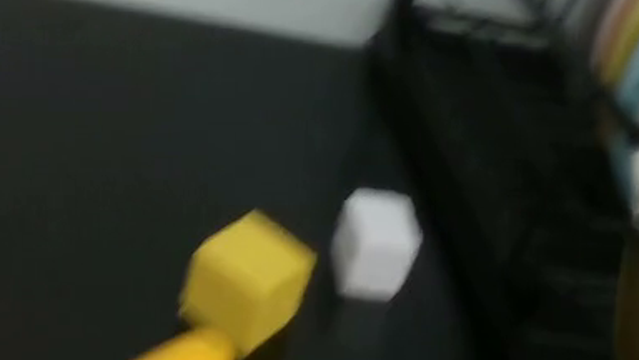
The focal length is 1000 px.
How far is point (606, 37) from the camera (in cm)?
56.3
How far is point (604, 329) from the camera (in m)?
0.499
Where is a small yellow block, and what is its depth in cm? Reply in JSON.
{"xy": [250, 272], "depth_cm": 41.6}
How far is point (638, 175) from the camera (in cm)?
52.3
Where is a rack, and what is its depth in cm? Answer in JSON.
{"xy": [493, 100], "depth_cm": 67.8}
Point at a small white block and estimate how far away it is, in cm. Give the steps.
Pixel: (378, 235)
Endpoints: (334, 235), (415, 255)
Span in pixels = sqrt((415 - 334)^2 + (255 - 235)^2) = 83 px
True span ≈ 4.1 cm
Depth = focal length * true span / span in pixels = 1000 * 4.1 / 83 = 49.4 cm
